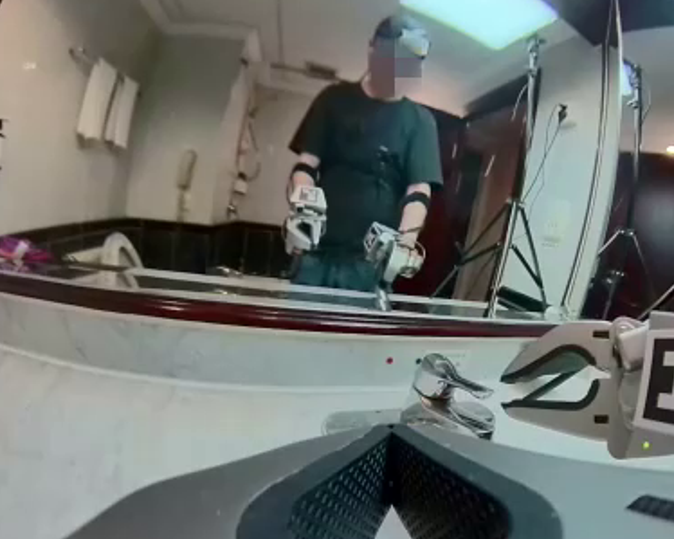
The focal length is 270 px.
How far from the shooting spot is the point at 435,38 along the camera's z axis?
1297 millimetres

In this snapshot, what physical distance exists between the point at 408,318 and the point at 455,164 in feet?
5.830

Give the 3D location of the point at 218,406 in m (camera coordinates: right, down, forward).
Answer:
(-0.166, 0.182, 0.338)

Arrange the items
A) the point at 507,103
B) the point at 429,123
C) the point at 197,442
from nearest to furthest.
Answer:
the point at 197,442 < the point at 429,123 < the point at 507,103

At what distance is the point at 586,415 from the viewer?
0.134 metres

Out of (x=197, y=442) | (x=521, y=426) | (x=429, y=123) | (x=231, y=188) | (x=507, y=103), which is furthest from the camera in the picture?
(x=231, y=188)

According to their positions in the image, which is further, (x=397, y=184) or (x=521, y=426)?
(x=397, y=184)

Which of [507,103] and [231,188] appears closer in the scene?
[507,103]

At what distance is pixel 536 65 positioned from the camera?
0.620 meters

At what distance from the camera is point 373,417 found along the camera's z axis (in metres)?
0.348

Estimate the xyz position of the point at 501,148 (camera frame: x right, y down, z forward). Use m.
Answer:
(1.024, -0.803, 1.467)

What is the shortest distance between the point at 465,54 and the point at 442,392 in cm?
193.1

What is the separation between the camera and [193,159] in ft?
5.087

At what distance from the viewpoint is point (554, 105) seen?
0.854 m

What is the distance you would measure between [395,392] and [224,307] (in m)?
0.293

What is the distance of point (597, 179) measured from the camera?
0.655 meters

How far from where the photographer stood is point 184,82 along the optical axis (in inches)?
56.01

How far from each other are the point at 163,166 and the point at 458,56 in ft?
6.293

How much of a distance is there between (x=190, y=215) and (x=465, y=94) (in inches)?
78.42

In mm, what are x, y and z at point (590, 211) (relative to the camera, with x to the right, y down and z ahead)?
(853, -219, 680)

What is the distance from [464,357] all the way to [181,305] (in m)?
0.460

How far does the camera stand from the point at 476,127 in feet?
5.404
